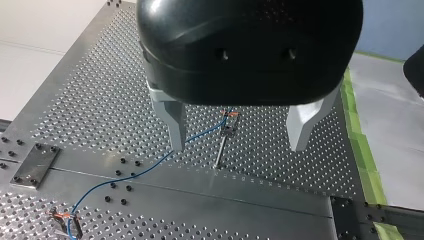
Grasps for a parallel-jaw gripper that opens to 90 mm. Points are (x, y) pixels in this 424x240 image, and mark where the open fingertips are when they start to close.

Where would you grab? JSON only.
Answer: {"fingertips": [[216, 122], [242, 129]]}

